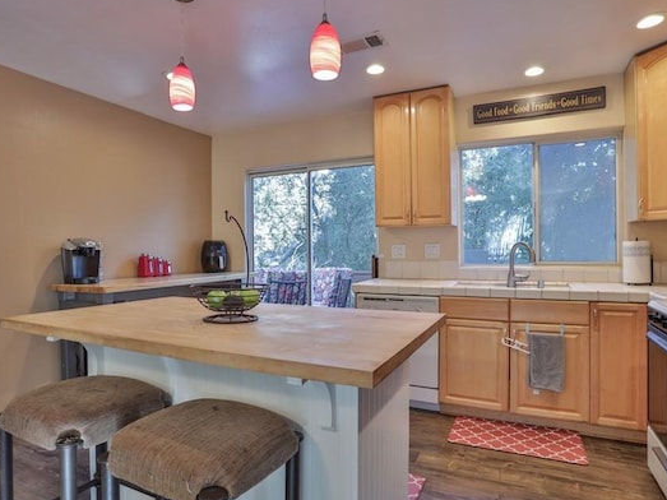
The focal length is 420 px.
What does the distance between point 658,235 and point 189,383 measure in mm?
3291

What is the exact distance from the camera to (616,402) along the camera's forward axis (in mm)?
2619

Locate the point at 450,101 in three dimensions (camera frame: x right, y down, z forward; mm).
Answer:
(930, -1185, 3385)

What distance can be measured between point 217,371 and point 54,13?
2138 mm

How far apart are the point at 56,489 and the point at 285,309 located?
4.90ft

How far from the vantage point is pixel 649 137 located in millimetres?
2805

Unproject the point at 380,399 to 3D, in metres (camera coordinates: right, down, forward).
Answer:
(0.16, 0.52, 1.44)

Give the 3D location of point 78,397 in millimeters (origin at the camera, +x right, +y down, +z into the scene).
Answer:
(-855, 493, 1341)

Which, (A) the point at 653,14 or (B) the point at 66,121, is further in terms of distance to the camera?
(B) the point at 66,121

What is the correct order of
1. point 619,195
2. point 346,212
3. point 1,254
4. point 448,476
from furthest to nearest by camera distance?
point 346,212 > point 619,195 > point 1,254 > point 448,476

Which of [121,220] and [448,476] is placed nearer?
[448,476]

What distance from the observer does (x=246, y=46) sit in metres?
2.59

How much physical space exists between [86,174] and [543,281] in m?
3.75

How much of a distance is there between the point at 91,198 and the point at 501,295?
3225mm

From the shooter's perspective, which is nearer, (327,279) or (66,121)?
(66,121)

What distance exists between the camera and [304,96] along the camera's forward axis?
349 cm

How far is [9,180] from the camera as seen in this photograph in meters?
2.75

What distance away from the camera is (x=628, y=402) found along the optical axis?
259 centimetres

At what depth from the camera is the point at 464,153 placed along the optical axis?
3731 millimetres

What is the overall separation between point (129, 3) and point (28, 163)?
152 centimetres

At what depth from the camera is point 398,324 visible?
1.49 meters

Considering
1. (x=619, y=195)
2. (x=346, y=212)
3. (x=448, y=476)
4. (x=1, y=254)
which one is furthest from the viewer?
(x=346, y=212)

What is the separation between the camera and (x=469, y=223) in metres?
3.71
